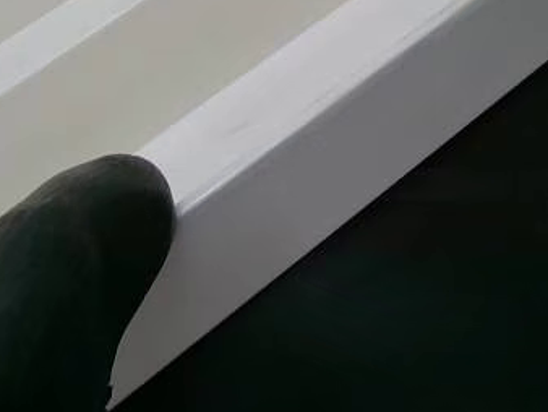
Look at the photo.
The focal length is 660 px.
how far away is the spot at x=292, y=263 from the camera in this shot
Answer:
12.9 centimeters.
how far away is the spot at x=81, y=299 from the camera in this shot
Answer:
7.1 centimeters.
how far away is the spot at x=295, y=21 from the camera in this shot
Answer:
13.9 centimeters.
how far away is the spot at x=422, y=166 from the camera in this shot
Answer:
13.8 centimeters.
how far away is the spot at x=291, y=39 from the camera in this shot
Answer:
14.0 centimeters.
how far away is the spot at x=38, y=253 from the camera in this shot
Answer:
6.9 centimeters.
